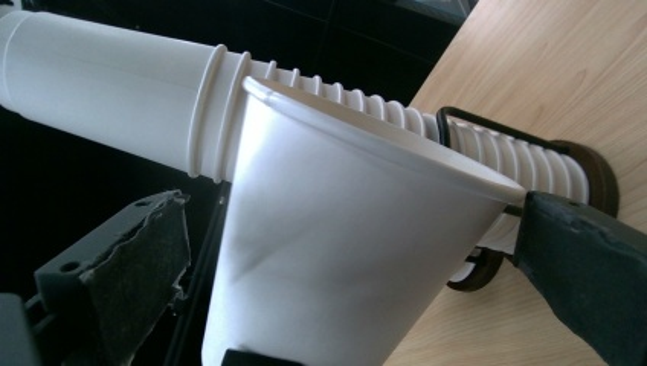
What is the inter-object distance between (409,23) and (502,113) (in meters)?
1.26

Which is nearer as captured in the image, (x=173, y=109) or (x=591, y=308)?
(x=591, y=308)

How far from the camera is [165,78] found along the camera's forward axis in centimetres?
18.0

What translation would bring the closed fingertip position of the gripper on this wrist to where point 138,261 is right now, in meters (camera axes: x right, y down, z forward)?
(-0.045, 0.007, -0.047)

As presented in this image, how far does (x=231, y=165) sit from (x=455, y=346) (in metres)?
0.30

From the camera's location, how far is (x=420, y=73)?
150.8 centimetres

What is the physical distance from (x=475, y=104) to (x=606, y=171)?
21.0 cm

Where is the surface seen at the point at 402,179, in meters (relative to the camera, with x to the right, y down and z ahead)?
(0.019, -0.001, 0.080)

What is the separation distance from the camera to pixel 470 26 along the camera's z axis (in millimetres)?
476

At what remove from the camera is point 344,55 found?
146.2cm

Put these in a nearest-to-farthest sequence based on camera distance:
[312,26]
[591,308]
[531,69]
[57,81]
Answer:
[591,308] → [57,81] → [531,69] → [312,26]

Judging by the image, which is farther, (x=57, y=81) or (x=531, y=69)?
(x=531, y=69)

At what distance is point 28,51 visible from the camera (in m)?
0.18

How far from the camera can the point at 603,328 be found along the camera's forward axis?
0.07 metres

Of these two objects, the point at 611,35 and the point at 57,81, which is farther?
the point at 611,35

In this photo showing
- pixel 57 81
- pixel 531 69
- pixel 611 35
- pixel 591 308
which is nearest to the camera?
pixel 591 308

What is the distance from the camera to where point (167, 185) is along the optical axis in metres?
1.20

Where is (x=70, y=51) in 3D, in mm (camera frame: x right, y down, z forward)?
(-136, -72, 178)

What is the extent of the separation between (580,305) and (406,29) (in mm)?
1569

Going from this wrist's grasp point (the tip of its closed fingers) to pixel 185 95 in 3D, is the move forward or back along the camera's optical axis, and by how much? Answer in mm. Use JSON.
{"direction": "forward", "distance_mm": 68}

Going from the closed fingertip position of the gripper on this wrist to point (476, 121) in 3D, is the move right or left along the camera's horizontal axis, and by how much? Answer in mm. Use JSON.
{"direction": "right", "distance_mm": 102}

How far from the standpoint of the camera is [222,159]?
0.19 meters

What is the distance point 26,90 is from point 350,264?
207 mm

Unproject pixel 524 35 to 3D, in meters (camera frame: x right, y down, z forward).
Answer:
(0.217, -0.159, 0.353)

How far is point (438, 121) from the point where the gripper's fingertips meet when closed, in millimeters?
132

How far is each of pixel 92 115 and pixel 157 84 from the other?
4.3 cm

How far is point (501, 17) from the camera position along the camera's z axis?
404mm
